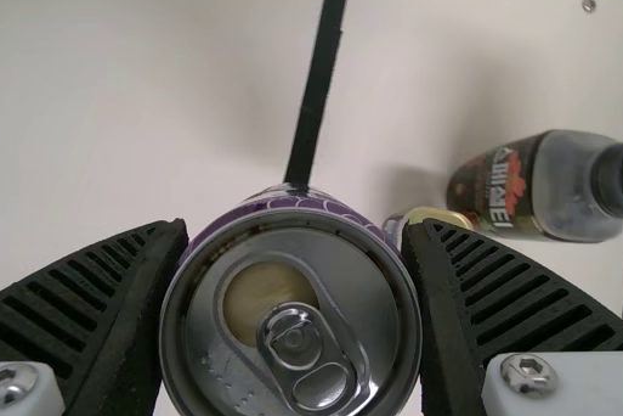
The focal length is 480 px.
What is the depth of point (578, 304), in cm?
8.1
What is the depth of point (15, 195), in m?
0.319
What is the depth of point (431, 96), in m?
0.390
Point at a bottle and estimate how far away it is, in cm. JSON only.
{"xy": [568, 185], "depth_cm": 26.0}
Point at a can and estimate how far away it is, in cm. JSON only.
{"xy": [290, 327], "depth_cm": 9.4}
